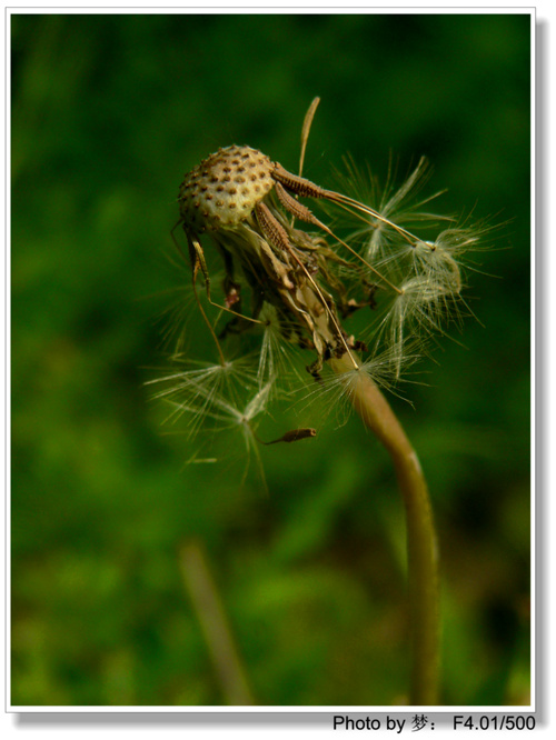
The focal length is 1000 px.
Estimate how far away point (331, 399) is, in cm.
8.1
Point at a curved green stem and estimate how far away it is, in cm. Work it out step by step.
Position in the image: (416, 533)
Opposite edges: (346, 360), (436, 703)
Size in the image = √((436 - 346)² + (703 - 360)²) = 355 px
Physical size ≈ 3.0 cm
Depth = focal length · physical size / size in the image = 1000 · 3.0 / 355 = 8.5 cm
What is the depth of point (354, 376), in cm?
8.0
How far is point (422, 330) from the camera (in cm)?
8.2
